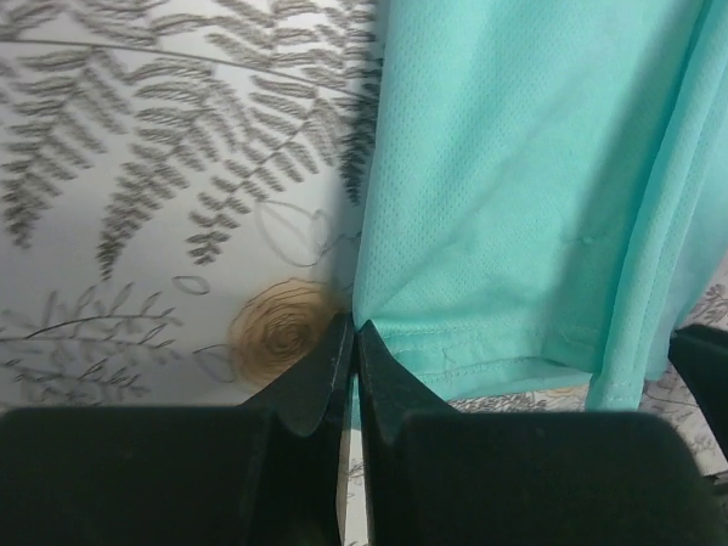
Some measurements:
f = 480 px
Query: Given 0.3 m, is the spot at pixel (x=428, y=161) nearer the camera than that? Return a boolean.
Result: true
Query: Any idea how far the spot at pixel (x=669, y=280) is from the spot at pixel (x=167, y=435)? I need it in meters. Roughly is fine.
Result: 0.20
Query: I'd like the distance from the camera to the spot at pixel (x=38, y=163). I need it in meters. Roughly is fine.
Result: 0.10
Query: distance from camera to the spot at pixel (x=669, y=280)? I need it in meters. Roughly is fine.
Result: 0.19
